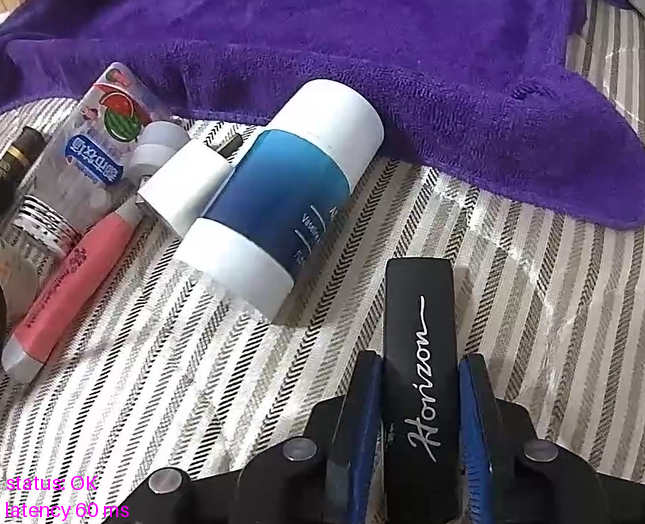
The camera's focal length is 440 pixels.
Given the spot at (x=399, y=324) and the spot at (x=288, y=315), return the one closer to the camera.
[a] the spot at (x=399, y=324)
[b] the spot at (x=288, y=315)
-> [a]
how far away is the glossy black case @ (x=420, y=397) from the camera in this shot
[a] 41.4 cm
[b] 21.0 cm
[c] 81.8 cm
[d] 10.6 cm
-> [d]
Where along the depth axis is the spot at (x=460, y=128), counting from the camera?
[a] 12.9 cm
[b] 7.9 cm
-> [a]
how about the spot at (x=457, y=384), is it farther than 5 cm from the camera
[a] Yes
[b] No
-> [a]
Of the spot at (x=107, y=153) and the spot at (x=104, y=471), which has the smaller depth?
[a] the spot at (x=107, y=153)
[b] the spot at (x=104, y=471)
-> [b]
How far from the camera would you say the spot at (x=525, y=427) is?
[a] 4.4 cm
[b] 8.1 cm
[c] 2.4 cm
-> [b]
